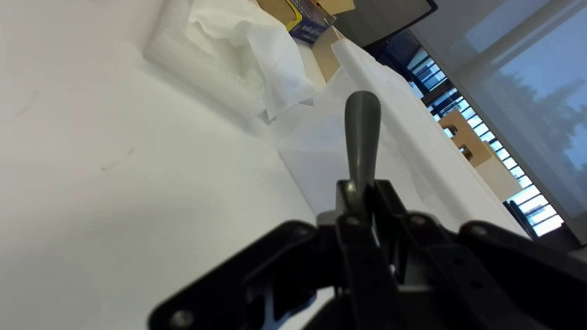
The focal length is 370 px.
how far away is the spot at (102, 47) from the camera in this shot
I'd estimate 274 millimetres.
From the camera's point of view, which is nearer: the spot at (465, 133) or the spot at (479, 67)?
Closer: the spot at (465, 133)
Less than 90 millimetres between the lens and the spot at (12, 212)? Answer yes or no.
no
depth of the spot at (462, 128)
Roughly 702 millimetres.
